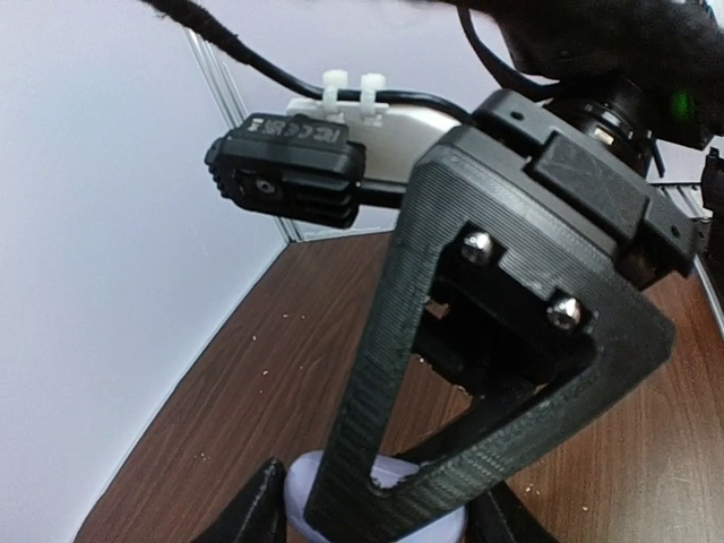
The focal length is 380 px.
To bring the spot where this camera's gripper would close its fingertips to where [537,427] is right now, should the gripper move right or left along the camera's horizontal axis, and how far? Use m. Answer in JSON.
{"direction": "right", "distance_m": 0.030}

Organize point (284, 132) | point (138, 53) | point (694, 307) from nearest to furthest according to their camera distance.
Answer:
point (284, 132) < point (694, 307) < point (138, 53)

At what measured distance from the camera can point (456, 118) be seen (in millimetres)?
109

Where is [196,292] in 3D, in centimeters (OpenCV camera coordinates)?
(-29.7, 1.5, 59.9)

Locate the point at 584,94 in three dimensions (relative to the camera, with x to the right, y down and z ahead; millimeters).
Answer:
(78, -70, 114)

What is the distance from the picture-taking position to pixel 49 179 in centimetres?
37.5

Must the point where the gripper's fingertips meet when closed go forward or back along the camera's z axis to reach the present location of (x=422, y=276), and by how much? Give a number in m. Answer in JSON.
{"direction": "back", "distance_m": 0.024}

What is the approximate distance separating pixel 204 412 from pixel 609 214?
50.5 centimetres

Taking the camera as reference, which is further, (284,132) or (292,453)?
(292,453)

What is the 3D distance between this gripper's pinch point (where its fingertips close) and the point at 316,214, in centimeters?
8.9

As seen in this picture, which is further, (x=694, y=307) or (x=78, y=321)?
(x=78, y=321)

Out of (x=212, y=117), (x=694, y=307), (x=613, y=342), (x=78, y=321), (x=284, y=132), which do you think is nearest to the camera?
(x=613, y=342)

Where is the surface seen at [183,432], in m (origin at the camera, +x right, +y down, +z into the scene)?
(-0.245, 0.195, 0.430)

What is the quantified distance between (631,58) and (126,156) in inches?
24.47

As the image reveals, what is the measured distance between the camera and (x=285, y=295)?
24.32 inches

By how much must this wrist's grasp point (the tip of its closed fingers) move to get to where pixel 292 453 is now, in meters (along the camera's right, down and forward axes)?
(-0.083, 0.123, 0.269)

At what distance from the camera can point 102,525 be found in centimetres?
33.1

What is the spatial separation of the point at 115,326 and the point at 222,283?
22.1 cm

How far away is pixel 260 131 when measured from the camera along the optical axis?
11.2 centimetres

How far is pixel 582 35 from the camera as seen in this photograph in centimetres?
9.6

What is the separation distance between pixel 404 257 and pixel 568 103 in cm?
9.9

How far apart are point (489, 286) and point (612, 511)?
0.891 feet

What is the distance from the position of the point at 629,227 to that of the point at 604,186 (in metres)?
0.011

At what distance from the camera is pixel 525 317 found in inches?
2.92

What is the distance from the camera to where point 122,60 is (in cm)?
45.7

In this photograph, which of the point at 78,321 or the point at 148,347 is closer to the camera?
the point at 78,321

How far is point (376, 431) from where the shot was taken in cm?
6.7
